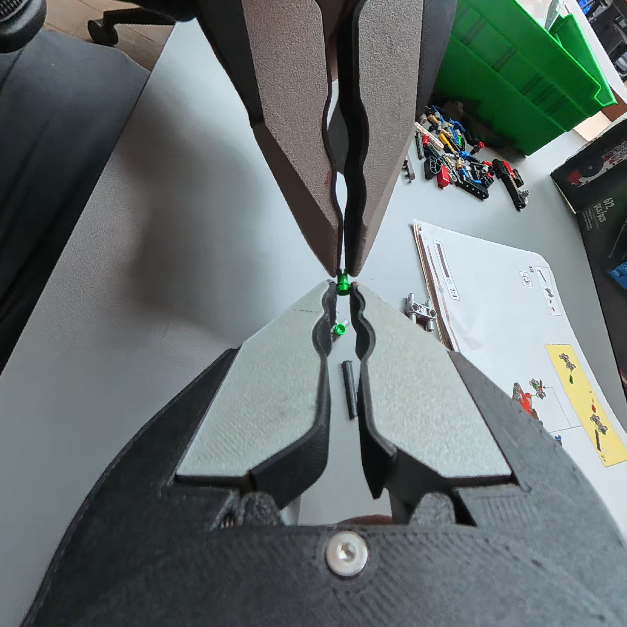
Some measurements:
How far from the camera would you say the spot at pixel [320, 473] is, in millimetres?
77

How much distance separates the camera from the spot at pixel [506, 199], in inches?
14.7

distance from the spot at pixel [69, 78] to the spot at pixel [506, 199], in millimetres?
414

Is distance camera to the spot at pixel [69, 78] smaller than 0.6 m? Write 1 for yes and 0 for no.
1

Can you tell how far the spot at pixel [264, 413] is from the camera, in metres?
0.078

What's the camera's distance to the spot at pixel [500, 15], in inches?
12.5

